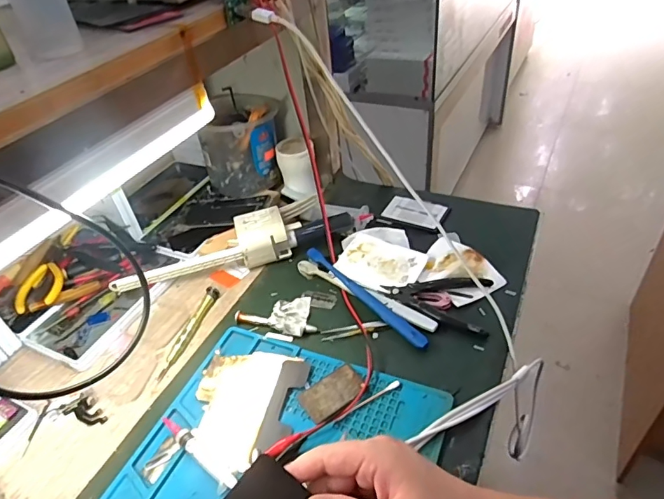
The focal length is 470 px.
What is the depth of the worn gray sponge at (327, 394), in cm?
45.1
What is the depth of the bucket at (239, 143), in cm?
70.8
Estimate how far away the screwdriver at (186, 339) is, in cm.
52.6
